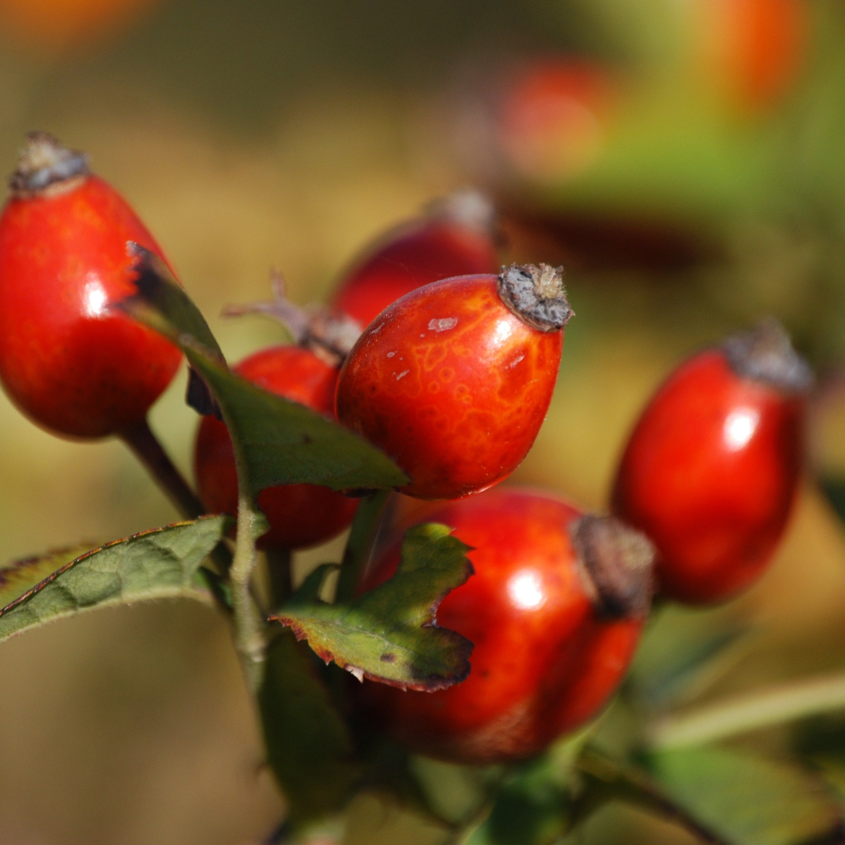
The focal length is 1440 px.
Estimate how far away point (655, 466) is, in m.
0.087
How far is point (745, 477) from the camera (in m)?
0.085
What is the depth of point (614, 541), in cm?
7.6
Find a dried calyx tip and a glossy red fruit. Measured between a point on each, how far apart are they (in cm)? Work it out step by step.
Dried calyx tip: pixel (614, 565), depth ≈ 7.5 cm
Glossy red fruit: pixel (525, 628), depth ≈ 7.5 cm
Offset across the image ≈ 0.6 cm
Depth offset = 7.5 − 7.5 = 0.0 cm
Total distance = √(offset across the image² + depth offset²) = √(0.6² + 0.0²) = 0.6 cm
